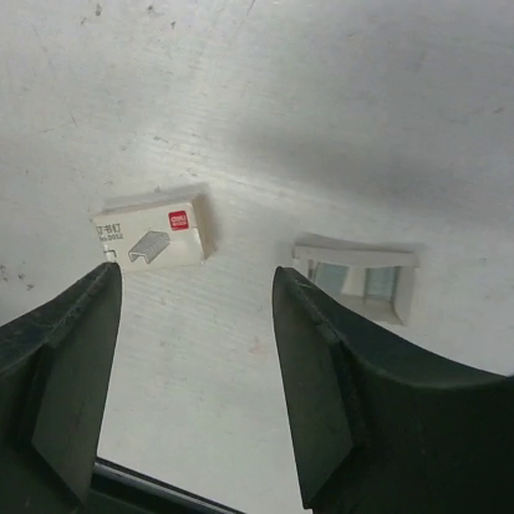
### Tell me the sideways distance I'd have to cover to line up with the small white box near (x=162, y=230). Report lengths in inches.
Left by 0.6in

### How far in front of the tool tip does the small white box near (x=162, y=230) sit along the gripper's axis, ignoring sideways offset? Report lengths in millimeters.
55mm

